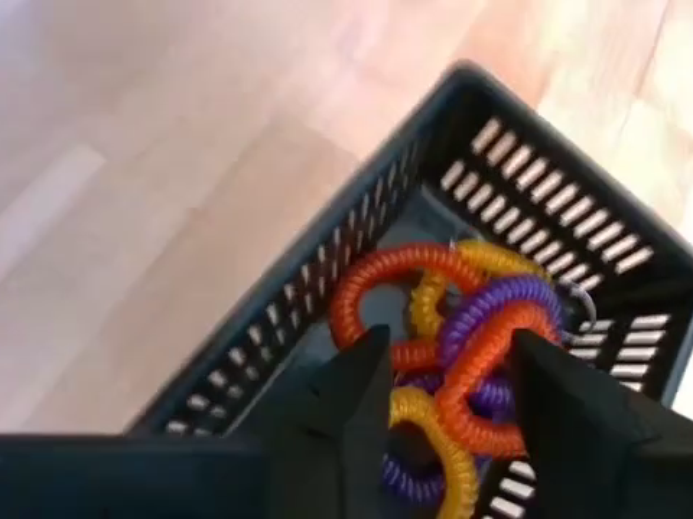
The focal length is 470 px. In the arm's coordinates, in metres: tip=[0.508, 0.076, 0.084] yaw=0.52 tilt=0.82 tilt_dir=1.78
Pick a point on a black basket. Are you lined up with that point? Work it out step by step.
Black basket: at (559, 216)
Spot straight below the gripper: (378, 387)
Error right in the image ≈ 0.056 m
Error up in the image ≈ 0.058 m
Image right, in the arm's axes = (cos(yaw), sin(yaw)) = (cos(0.52), sin(0.52)) = (0.868, 0.497)
Image up, in the arm's axes = (-sin(yaw), cos(yaw)) = (-0.497, 0.868)
Move = error right × image right + error up × image up = 0.056 × (0.868, 0.497) + 0.058 × (-0.497, 0.868) = (0.020, 0.078) m
New position = tip + move = (0.508, 0.076) + (0.020, 0.078) = (0.528, 0.154) m
Distance to move = √(0.020² + 0.078²) = 0.081 m
Lined up (within 0.02 m)? 0.081 ≥ 0.02, so no
